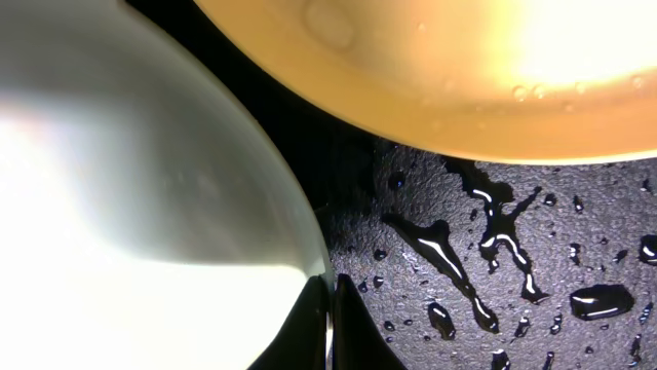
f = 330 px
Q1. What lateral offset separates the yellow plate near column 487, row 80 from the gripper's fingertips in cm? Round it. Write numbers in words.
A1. Right four centimetres.

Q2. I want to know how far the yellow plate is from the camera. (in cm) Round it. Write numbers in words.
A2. Eight centimetres.

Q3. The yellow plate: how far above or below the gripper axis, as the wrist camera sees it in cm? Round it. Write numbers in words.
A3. Up six centimetres.

